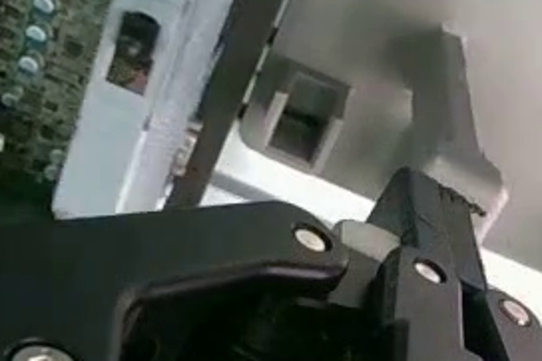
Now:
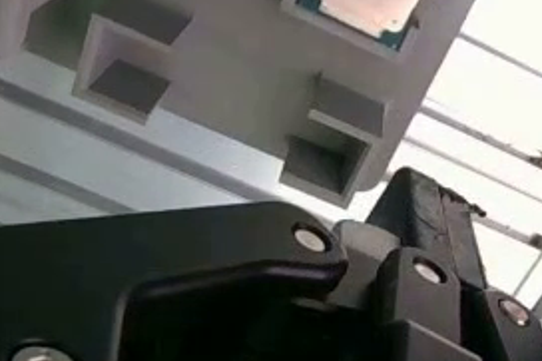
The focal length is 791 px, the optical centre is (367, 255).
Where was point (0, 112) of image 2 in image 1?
hidden
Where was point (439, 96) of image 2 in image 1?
out of view
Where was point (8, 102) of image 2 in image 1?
hidden
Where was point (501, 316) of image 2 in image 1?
on the gripper
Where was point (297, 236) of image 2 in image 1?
on the gripper
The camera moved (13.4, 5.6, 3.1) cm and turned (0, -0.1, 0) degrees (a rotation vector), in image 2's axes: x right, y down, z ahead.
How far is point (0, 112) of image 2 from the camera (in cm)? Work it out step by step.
Same point in image 1: hidden, so can't triangulate
Depth by eye ≈ 37.9 cm
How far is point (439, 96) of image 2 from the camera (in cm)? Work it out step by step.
Same point in image 1: out of view, so can't triangulate
Depth by eye ≈ 36.6 cm
